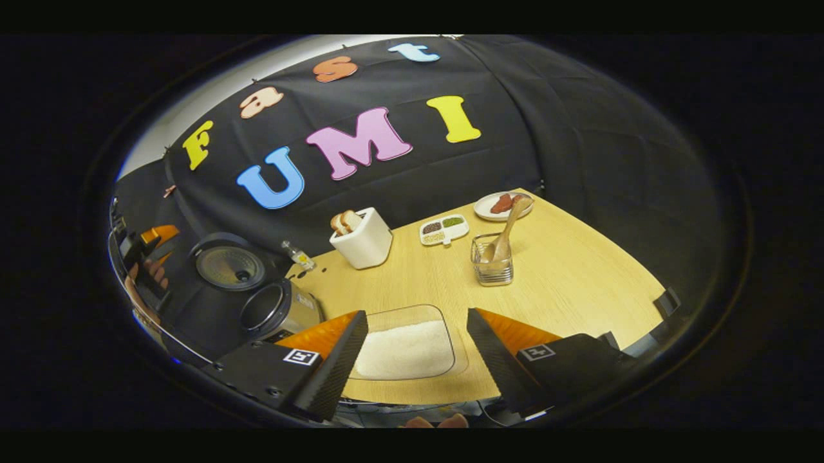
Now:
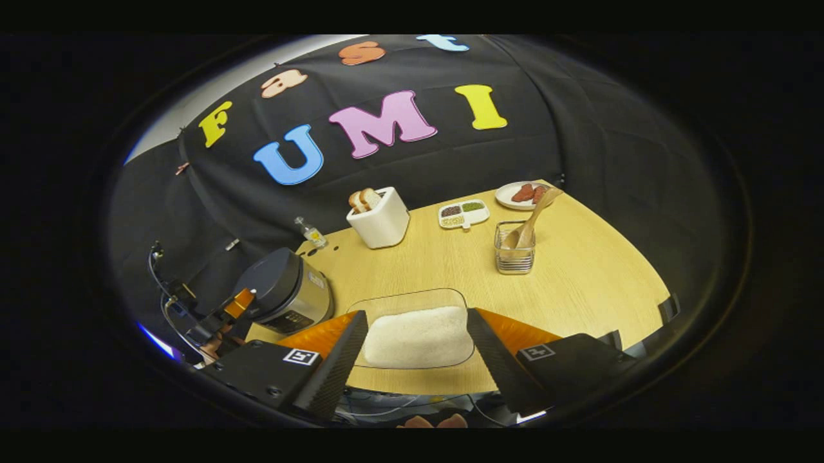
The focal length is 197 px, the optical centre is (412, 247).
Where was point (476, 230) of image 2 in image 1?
[457, 245]
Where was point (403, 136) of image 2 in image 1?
[379, 155]
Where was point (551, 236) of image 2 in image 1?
[531, 245]
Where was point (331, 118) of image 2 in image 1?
[308, 140]
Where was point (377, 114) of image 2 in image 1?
[352, 134]
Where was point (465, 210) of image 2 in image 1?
[445, 226]
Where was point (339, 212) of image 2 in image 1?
[323, 234]
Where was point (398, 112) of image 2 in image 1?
[373, 130]
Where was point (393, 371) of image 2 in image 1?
[386, 382]
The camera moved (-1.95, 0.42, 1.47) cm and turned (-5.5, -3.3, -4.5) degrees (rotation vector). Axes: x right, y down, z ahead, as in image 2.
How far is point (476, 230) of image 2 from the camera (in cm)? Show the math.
Same point in image 1: (457, 245)
Lens distortion: small
Corrected for the turn = (457, 245) rotated by (5.5, 3.3, 4.5) degrees = (470, 230)
Parallax in x = 470 − 476 = -6 px, too small to triangulate
Estimated depth ≈ 53.0 cm
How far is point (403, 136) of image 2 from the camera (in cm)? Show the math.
Same point in image 1: (379, 155)
Lens distortion: too large to triangulate
Estimated depth ≈ 62.4 cm
